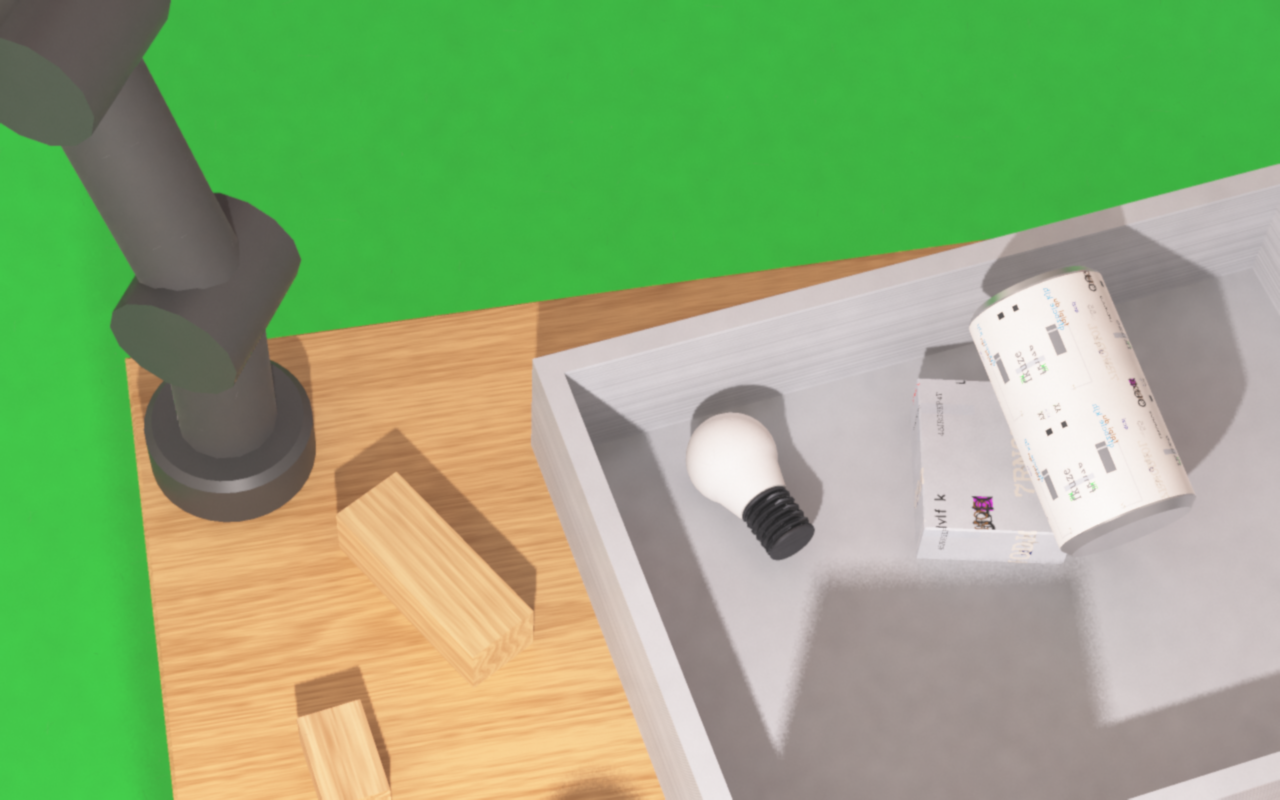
[request] What distance separates the box at column 972, row 479 from the camera?
[reply] 120.9 centimetres
[request] From where this photo was taken, how far away is the block at column 435, row 579?
[reply] 116.8 centimetres
[request] Work out how far the can at column 1081, row 411 is from the camera's viewpoint.
[reply] 115.0 centimetres
[request] What's the distance from my viewpoint to the surface at column 927, row 190?
[reply] 241.7 centimetres
[request] Tell me the distance from the viewpoint to the bulb at column 747, row 481.
[reply] 119.5 centimetres
[request] Compute the depth of the surface at column 134, row 639 in camera coordinates.
[reply] 212.1 centimetres
